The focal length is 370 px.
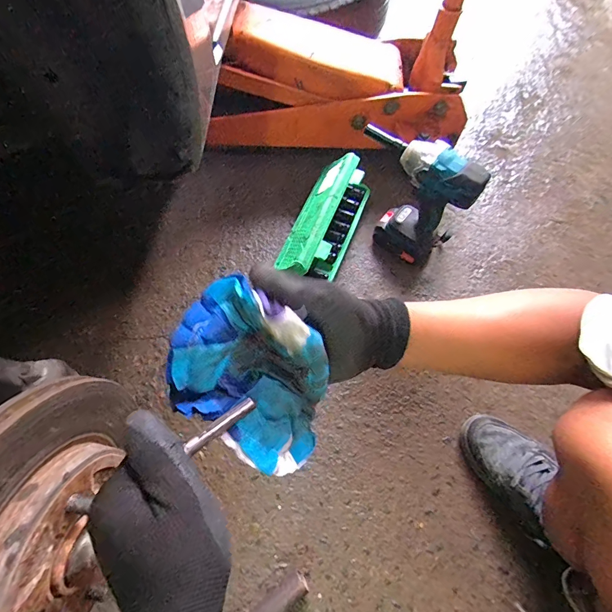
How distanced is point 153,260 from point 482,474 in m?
0.692

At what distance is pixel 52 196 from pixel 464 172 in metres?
0.661

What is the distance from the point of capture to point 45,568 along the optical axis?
0.248 metres

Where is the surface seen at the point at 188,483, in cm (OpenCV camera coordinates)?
(-6.5, 9.8, 20.3)

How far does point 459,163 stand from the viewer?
548mm

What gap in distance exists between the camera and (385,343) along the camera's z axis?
0.305 meters

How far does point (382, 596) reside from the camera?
0.533 meters

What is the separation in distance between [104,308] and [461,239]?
2.352 ft

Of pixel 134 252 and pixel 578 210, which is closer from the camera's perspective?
pixel 134 252

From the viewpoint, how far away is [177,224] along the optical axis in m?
0.764

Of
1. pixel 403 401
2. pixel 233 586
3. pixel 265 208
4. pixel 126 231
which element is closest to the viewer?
pixel 233 586

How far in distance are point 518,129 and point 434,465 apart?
80.4 cm

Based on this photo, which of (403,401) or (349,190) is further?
(349,190)

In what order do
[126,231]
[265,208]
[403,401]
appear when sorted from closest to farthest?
[403,401], [126,231], [265,208]

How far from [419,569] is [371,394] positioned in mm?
259

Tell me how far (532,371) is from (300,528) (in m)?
0.419

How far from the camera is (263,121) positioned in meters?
0.787

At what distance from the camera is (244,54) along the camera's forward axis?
0.670 m

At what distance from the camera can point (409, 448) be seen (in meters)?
0.611

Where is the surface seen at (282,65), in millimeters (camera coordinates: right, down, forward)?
(-43, -446, 687)

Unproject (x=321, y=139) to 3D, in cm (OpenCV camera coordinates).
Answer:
(3.3, -35.8, 79.4)

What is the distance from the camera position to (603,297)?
1.073 feet
